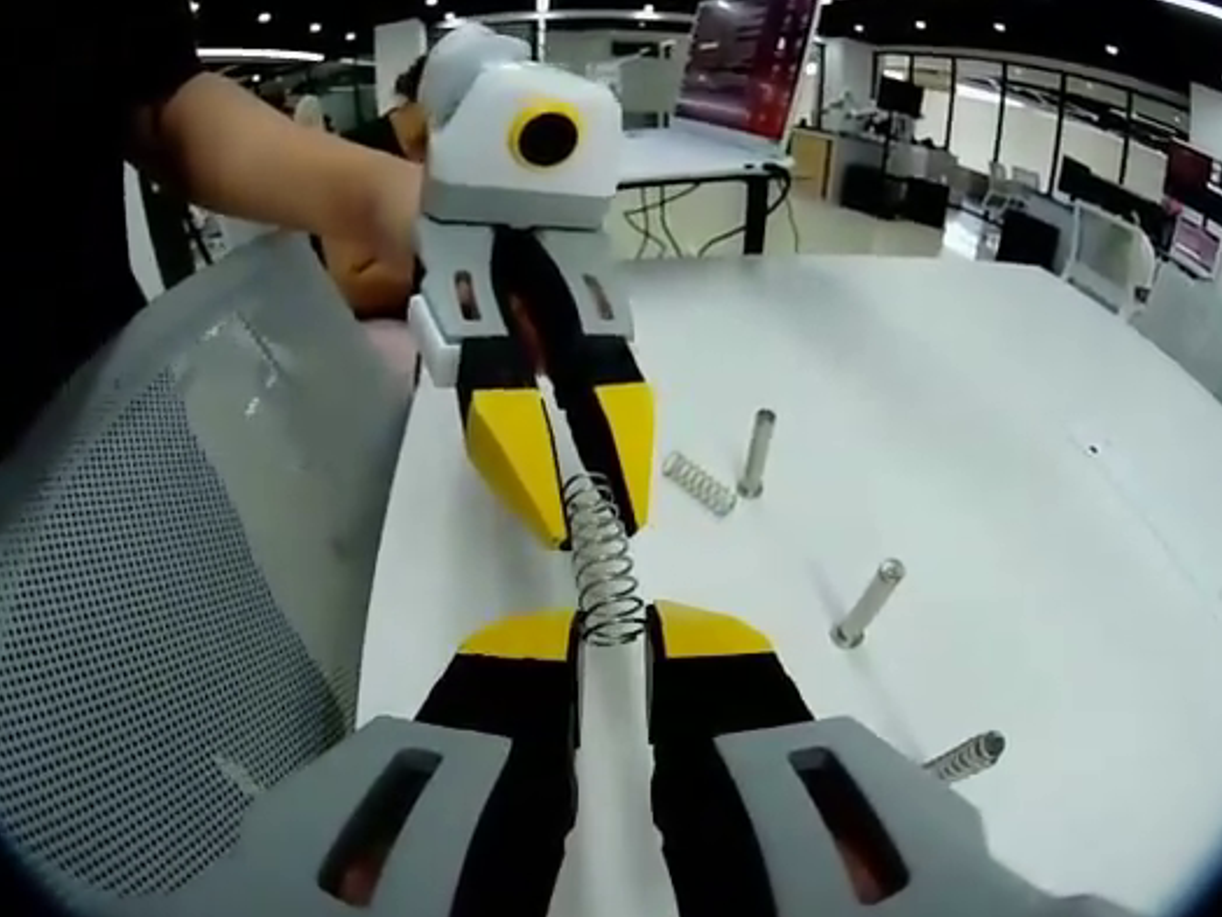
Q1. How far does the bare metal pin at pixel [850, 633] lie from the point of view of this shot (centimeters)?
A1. 19

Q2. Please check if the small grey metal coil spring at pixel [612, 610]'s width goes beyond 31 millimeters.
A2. No

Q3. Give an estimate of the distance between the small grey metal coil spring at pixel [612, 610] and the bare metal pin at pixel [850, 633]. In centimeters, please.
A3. 15

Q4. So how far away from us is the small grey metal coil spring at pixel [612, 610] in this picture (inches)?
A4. 5

